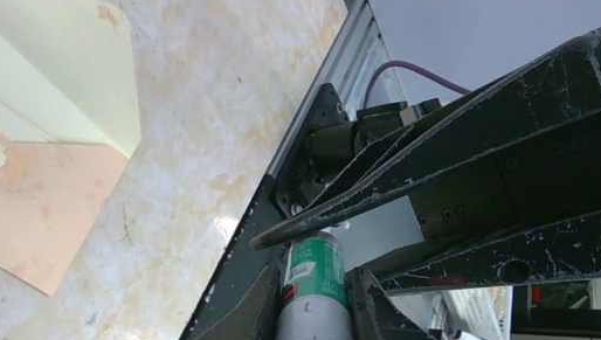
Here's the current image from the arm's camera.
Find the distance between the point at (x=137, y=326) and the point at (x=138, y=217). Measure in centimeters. It comes to 8cm.
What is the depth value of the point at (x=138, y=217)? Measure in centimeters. The camera is 38cm from the point at (x=138, y=217).
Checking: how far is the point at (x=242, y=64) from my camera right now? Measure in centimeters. 51cm from the camera.
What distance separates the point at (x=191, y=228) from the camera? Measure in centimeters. Approximately 42cm.
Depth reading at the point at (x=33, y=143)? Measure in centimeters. 31cm or so.
